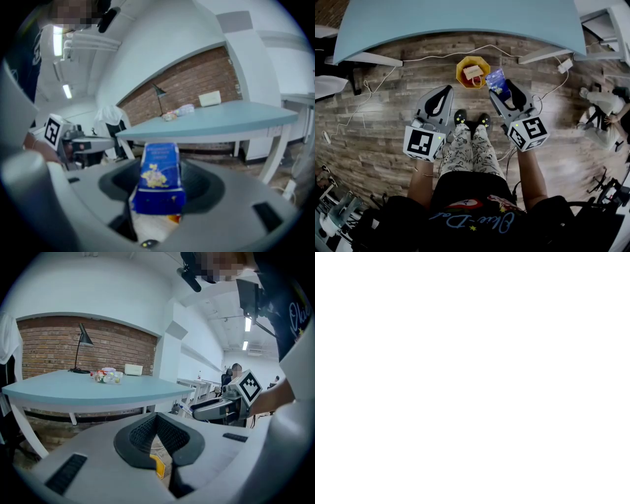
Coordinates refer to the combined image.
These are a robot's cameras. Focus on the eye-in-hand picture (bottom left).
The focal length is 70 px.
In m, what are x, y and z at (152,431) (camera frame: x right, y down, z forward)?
(-0.005, 0.073, 0.084)

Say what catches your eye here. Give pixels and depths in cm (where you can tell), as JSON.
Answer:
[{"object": "white box", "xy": [133, 368], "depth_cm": 83.2}, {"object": "black lamp", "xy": [84, 338]}]

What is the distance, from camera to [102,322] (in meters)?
0.69

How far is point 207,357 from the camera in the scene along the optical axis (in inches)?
87.00

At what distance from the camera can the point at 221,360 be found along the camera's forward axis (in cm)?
375.3

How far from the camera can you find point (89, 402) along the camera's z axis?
181mm

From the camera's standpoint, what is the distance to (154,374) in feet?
3.93

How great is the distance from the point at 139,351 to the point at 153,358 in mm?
269

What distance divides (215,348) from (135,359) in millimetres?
3444

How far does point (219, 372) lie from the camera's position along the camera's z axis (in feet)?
13.87

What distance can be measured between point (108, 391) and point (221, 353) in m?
5.62

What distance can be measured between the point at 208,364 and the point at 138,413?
10.062 feet

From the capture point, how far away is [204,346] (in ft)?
6.50

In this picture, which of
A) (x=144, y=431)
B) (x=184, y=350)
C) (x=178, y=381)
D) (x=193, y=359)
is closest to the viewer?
(x=144, y=431)

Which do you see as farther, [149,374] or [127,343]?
[149,374]

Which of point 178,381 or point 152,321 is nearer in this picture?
point 152,321

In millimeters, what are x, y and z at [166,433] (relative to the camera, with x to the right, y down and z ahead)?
(12, 68, 75)

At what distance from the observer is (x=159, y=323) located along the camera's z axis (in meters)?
1.02
